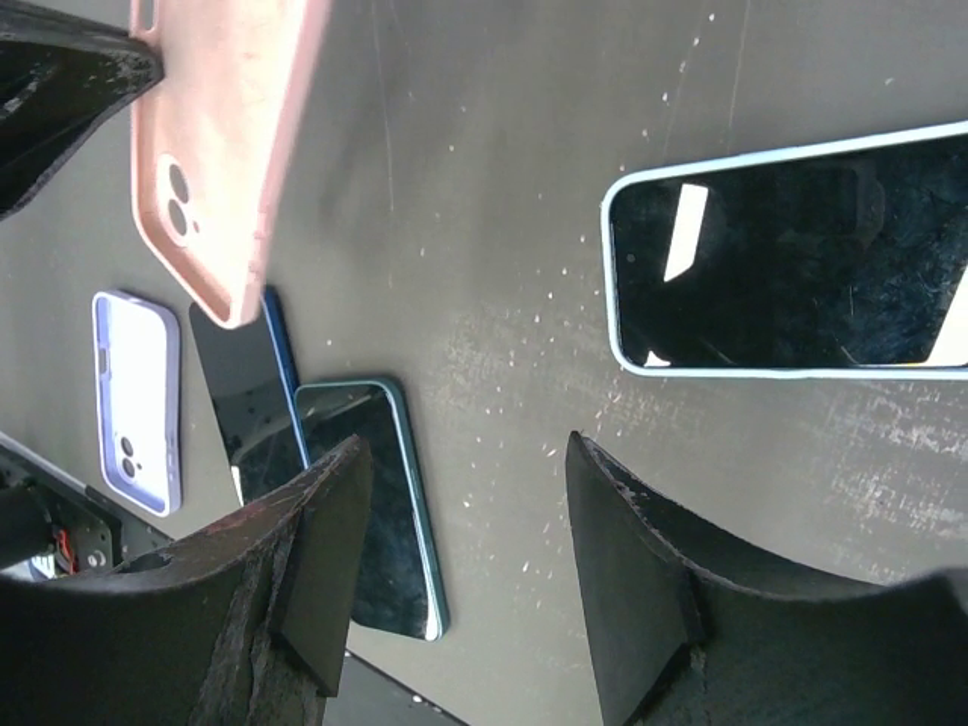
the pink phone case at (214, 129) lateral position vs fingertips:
9.2 cm to the left.
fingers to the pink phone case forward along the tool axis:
12.0 cm.
